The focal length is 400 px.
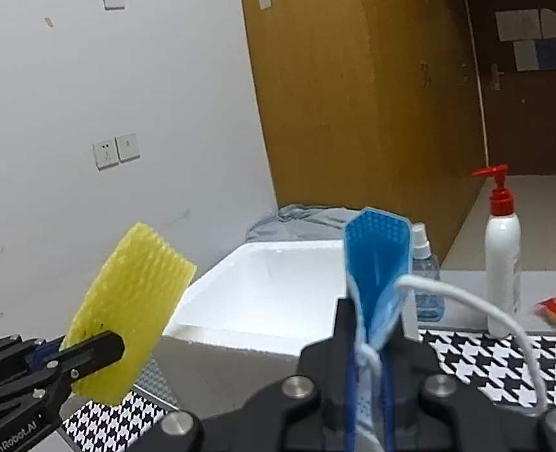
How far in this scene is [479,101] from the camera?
3282 mm

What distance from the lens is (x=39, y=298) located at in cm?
100.6

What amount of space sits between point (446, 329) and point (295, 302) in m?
0.197

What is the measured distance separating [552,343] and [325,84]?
4.490 ft

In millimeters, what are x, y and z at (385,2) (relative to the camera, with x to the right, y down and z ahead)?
(423, -965, 1455)

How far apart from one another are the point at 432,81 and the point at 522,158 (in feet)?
6.340

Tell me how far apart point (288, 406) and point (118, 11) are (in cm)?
143.8

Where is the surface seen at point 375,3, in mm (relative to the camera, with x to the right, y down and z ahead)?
(355, -899, 1370)

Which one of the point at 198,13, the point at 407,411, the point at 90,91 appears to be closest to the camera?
the point at 407,411

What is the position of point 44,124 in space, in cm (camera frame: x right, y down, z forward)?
(-71.9, -28.4, 100.3)

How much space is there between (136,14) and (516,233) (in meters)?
1.378

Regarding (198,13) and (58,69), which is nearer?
(58,69)

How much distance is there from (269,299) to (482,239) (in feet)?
7.429

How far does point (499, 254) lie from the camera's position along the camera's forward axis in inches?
14.22

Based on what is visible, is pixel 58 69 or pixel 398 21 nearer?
pixel 58 69

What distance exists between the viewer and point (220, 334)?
0.259 m

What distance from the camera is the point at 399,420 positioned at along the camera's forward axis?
0.073 meters

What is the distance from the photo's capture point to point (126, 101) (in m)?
1.228

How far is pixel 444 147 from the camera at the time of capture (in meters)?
2.177

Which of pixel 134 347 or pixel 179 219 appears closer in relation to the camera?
pixel 134 347

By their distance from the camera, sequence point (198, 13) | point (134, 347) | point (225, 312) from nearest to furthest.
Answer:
point (134, 347)
point (225, 312)
point (198, 13)

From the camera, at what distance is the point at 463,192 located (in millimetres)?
2604

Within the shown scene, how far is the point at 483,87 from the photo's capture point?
3.228m
